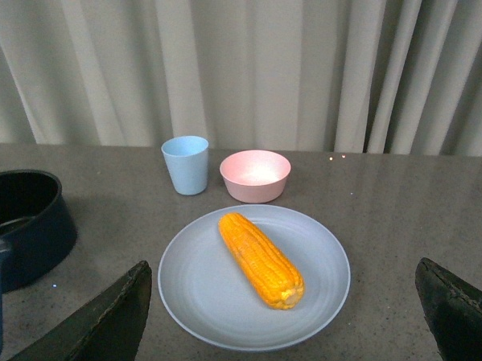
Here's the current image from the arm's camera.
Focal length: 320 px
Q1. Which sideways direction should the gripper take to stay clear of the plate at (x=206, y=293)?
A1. right

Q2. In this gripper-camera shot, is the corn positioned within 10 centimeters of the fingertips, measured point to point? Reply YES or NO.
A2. NO

